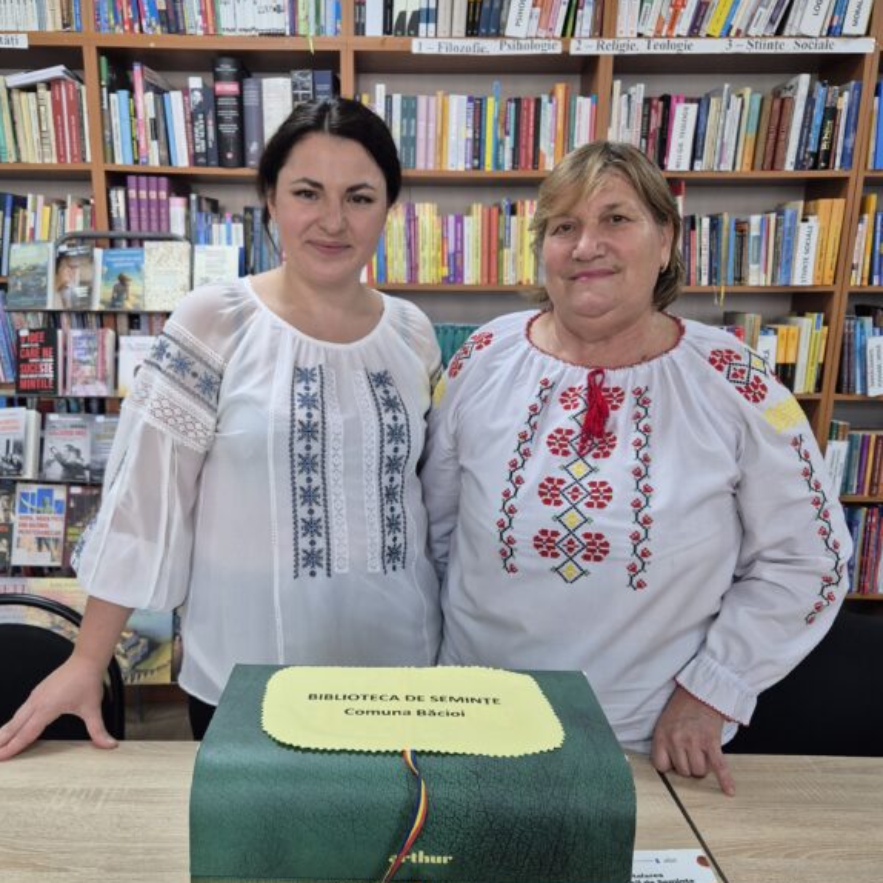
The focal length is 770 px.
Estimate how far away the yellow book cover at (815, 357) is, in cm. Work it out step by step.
Edges: (819, 313), (814, 392)
True size ~ 31.7 cm
Size in the image = sqrt((819 - 814)**2 + (392 - 313)**2) = 79 px
Distance from the camera = focal length * true size / size in the image = 770 * 31.7 / 79 = 309.0 cm
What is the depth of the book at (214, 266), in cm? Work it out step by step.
Edges: (191, 265), (241, 265)
True size ~ 16.8 cm
Size in the image = 241 - 191 = 50 px
Distance from the camera = focal length * true size / size in the image = 770 * 16.8 / 50 = 258.7 cm
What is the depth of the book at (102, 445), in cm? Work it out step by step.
Edges: (106, 414), (93, 482)
True size ~ 24.2 cm
Size in the image = sqrt((106 - 93)**2 + (482 - 414)**2) = 69 px
Distance from the camera = focal length * true size / size in the image = 770 * 24.2 / 69 = 270.1 cm
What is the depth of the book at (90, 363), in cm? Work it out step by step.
Edges: (90, 328), (90, 397)
True size ~ 23.5 cm
Size in the image = 397 - 328 = 69 px
Distance from the camera = focal length * true size / size in the image = 770 * 23.5 / 69 = 262.2 cm
